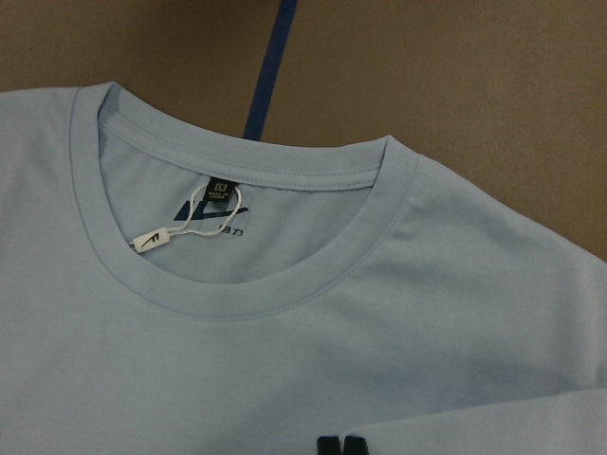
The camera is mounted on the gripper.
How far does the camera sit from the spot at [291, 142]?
Approximately 242 millimeters
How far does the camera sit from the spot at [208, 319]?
Approximately 222 millimeters
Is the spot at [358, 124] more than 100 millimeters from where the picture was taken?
Yes
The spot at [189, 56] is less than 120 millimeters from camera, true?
No
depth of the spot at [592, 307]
Approximately 210 millimeters
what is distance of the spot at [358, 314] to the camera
Approximately 217 millimeters
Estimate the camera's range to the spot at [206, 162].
Approximately 241 millimeters
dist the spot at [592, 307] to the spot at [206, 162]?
Approximately 208 millimeters
